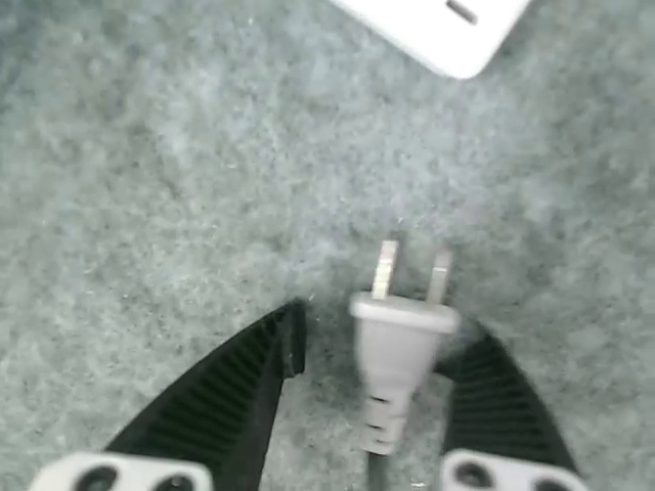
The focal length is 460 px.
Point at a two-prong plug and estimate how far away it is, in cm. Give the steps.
Location: (394, 349)
Opposite edges: (355, 350), (451, 340)
Span in pixels = sqrt((451 - 355)**2 + (350 - 340)**2) = 97 px
True span ~ 2.6 cm
Depth = focal length * true span / span in pixels = 460 * 2.6 / 97 = 12.3 cm
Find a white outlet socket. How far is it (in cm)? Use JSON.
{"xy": [430, 25], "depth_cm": 7.8}
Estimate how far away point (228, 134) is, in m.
0.101
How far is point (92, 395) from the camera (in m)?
0.123
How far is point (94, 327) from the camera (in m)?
0.116
